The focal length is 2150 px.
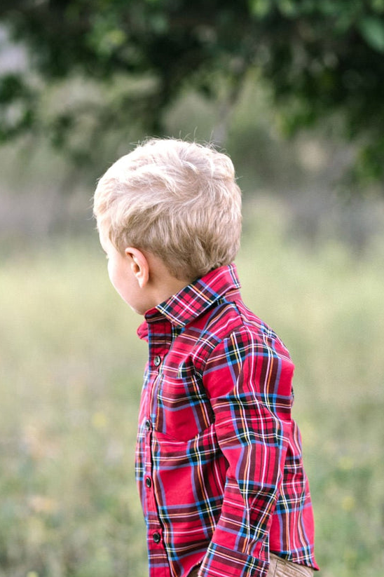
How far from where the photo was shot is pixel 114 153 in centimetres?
1306

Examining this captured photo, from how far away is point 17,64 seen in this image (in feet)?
38.6

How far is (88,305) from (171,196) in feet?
52.5

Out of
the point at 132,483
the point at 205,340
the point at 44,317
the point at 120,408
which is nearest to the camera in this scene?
the point at 205,340

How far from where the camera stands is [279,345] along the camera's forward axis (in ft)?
13.8

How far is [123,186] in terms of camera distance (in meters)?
4.15

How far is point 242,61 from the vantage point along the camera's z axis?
386 inches

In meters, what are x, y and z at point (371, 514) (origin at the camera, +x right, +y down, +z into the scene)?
(0.89, 1.11, 10.56)

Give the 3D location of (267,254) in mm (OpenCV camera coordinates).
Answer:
(921, -419, 26334)

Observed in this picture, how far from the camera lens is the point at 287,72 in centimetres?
1219

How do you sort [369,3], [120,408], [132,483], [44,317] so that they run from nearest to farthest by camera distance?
[369,3] < [132,483] < [120,408] < [44,317]

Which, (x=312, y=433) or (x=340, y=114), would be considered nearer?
(x=312, y=433)

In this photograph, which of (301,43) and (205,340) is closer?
(205,340)

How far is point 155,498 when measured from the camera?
4.25 metres

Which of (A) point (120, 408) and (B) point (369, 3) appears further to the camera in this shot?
(A) point (120, 408)

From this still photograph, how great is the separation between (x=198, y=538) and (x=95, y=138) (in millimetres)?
8359

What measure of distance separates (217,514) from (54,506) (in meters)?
6.43

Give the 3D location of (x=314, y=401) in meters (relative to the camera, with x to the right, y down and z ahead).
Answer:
(0.84, 0.77, 14.58)

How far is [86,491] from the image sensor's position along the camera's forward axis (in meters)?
11.1

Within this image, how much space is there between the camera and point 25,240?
42.0 m

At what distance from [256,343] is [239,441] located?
0.21 meters

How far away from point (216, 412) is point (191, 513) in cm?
24

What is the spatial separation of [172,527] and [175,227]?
0.59 metres
